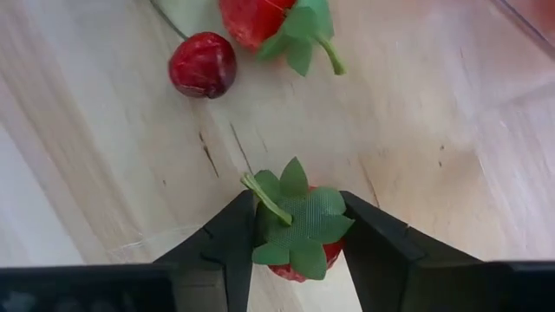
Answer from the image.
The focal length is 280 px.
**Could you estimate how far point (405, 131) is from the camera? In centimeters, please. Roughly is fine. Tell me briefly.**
Relative to the camera, point (405, 131) sits at a depth of 11 cm.

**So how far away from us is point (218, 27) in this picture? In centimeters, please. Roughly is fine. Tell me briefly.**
In this image, the depth of point (218, 27) is roughly 10 cm.

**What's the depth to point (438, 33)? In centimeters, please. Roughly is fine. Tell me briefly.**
Relative to the camera, point (438, 33) sits at a depth of 11 cm.

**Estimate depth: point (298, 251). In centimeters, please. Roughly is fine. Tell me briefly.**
Point (298, 251) sits 8 cm from the camera.

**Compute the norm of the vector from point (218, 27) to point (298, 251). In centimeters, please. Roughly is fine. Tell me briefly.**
A straight line from point (218, 27) to point (298, 251) would be 8 cm long.

